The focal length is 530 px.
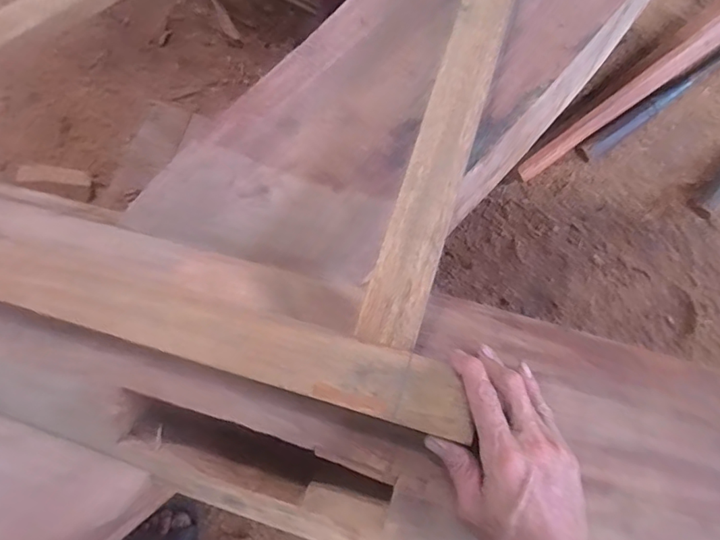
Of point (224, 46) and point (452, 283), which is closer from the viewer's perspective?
point (452, 283)

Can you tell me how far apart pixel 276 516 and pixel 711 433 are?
1.208ft

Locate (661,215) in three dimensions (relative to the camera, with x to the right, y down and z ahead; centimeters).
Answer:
(47.8, -8.6, 80.1)

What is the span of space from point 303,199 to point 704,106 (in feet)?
2.333

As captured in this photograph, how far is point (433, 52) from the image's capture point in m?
0.550

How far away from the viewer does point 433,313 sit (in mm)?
491

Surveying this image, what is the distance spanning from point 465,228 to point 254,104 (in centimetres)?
40.6

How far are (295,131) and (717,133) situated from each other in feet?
2.300

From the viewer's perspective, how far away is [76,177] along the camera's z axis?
87.5 centimetres

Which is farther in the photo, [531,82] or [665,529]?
[531,82]

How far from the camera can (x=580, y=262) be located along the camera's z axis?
2.626ft

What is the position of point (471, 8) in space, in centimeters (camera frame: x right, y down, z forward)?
(10.9, -25.5, 50.6)

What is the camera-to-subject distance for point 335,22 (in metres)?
0.563

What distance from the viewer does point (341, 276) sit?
1.667ft

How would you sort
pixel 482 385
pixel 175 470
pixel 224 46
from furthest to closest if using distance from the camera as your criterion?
pixel 224 46 > pixel 175 470 > pixel 482 385

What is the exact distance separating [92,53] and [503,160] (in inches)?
29.11

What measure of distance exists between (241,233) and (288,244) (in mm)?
47

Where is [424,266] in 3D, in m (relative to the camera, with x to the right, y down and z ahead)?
(0.054, -0.002, 0.437)

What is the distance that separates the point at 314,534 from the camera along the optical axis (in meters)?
0.461

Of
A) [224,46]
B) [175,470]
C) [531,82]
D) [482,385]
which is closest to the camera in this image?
[482,385]

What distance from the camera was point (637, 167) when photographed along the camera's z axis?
2.673 feet

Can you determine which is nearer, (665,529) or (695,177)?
(665,529)

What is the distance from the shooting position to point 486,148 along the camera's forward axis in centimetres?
51.5
